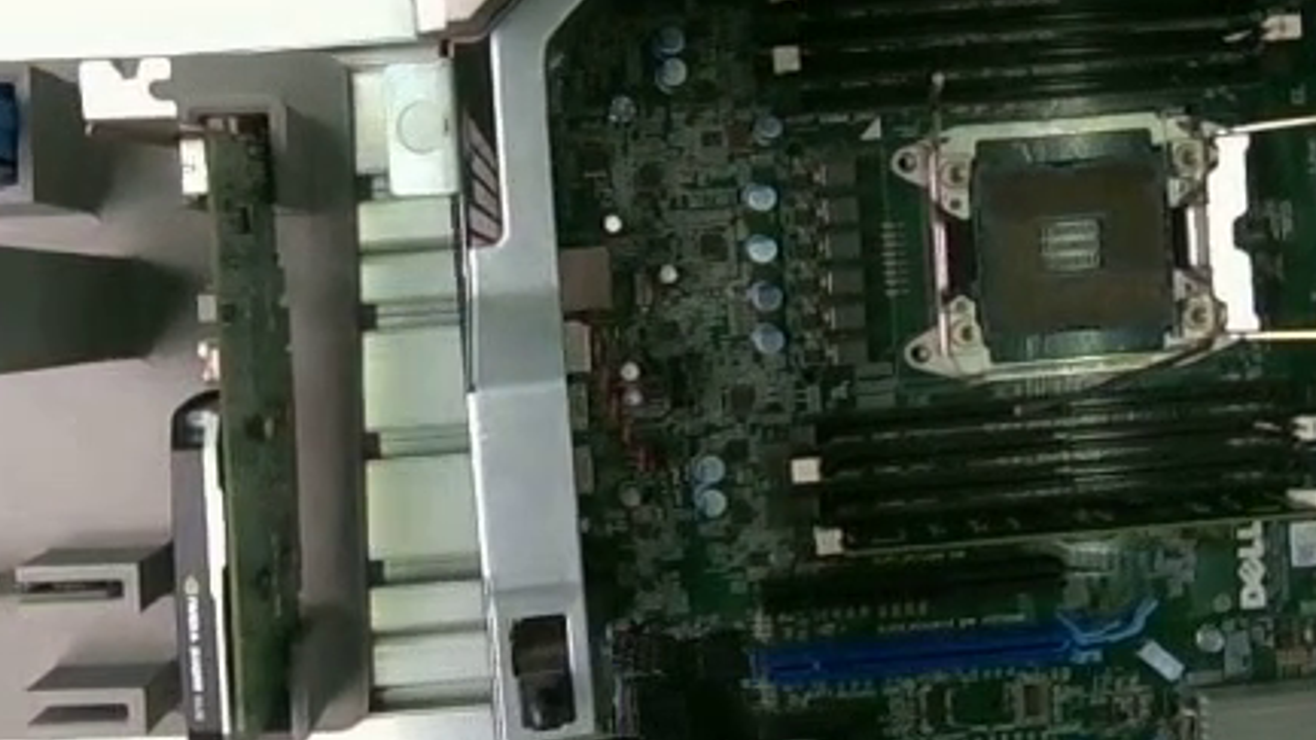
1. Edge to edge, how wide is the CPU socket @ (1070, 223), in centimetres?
I'd estimate 8 centimetres.
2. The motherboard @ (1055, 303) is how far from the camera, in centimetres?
I'd say 35 centimetres.
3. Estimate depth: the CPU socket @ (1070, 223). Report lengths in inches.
Somewhere near 14 inches.
